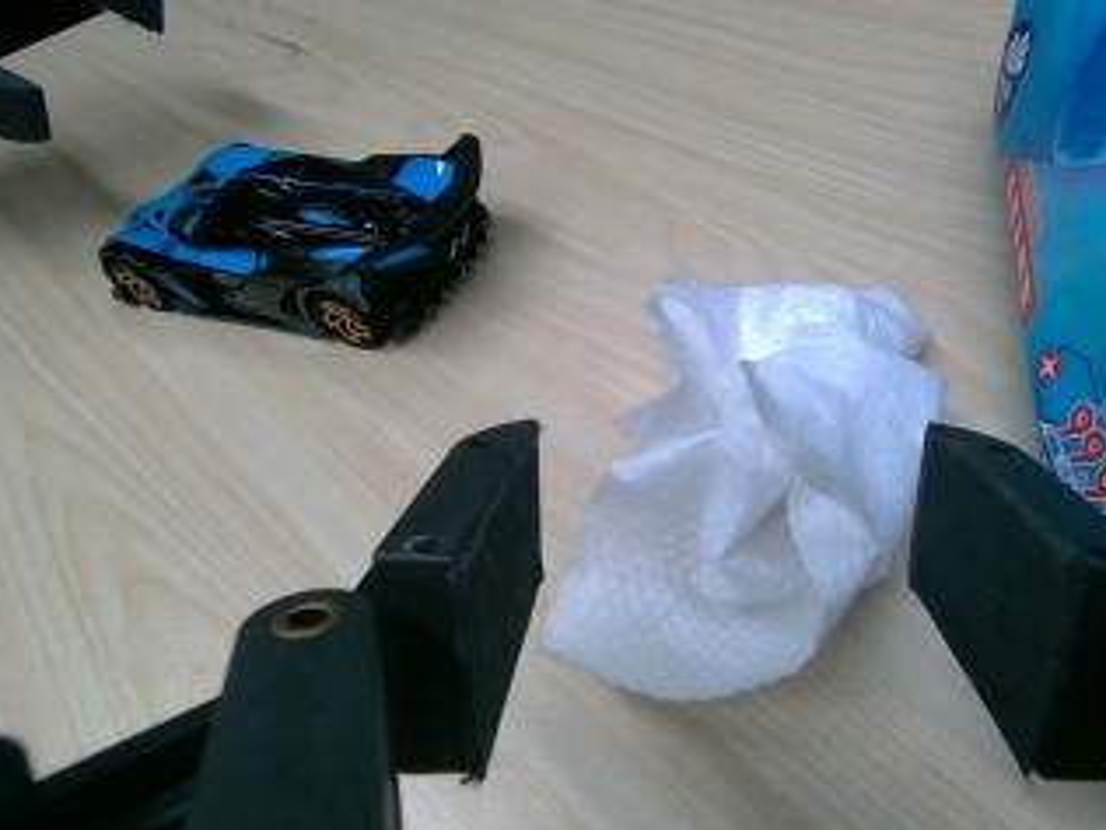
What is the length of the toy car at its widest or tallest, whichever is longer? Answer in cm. About 12.9 cm
